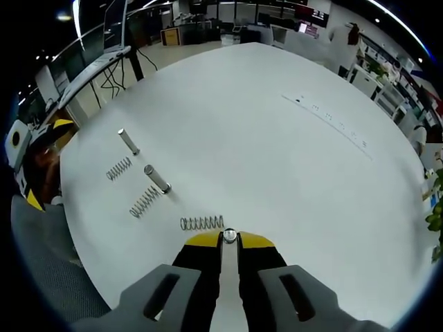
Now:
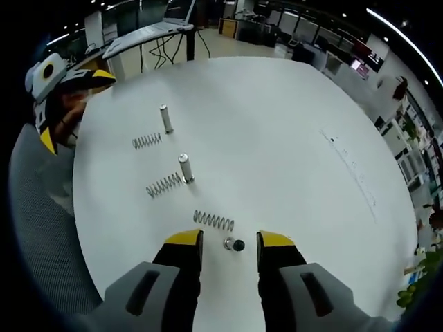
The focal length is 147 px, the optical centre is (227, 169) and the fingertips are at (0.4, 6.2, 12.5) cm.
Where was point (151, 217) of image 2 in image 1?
[143, 237]
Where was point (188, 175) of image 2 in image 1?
[163, 185]
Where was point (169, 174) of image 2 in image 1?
[146, 189]
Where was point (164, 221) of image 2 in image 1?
[156, 237]
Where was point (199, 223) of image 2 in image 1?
[189, 230]
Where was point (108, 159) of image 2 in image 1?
[91, 199]
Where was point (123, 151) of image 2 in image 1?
[102, 187]
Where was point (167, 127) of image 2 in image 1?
[133, 149]
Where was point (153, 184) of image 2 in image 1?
[135, 205]
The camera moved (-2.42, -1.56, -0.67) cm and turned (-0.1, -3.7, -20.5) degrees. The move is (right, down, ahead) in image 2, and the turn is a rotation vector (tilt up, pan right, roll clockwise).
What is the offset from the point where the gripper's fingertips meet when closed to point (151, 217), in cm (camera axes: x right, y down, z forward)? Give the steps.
Match in image 1: (143, 237)
Lens distortion: too large to triangulate
Estimated depth ≈ 17.3 cm
Right of the camera ≈ -10.4 cm
Down from the camera ≈ 6.6 cm
Offset = (right, down, depth) - fingertips = (-10.4, 6.6, 17.3) - (0.4, 6.2, 12.5) = (-10.8, 0.4, 4.8) cm
Between the fingers? no
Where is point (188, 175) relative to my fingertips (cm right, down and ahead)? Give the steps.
Match in image 1: (163, 185)
Lens distortion: too large to triangulate
Estimated depth ≈ 18.9 cm
Right of the camera = (x - centre x) × depth / focal length = (188 - 227) × 18.9 / 147 = -5.0 cm
Down from the camera = (y - centre y) × depth / focal length = (175 - 169) × 18.9 / 147 = 0.8 cm
Offset = (right, down, depth) - fingertips = (-5.0, 0.8, 18.9) - (0.4, 6.2, 12.5) = (-5.4, -5.4, 6.4) cm
Between the fingers? no
